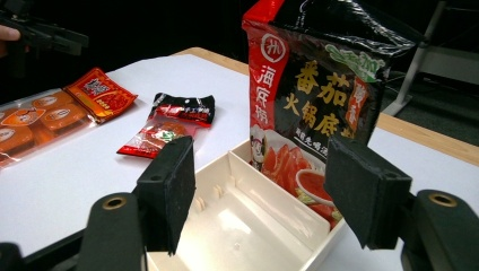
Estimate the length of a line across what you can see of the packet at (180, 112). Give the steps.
Real size: about 14.0 cm
Endpoints: (134, 135), (213, 97)
Size in the image = sqrt((213 - 134)^2 + (135 - 97)^2) = 88 px
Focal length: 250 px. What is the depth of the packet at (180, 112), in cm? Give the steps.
Depth = focal length * real size / size in the image = 250 * 14.0 / 88 = 39.8 cm
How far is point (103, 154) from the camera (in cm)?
36.3
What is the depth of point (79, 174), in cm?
33.2
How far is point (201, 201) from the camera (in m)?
0.270
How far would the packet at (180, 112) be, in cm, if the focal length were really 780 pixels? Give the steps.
Depth = focal length * real size / size in the image = 780 * 14.0 / 88 = 124.1 cm
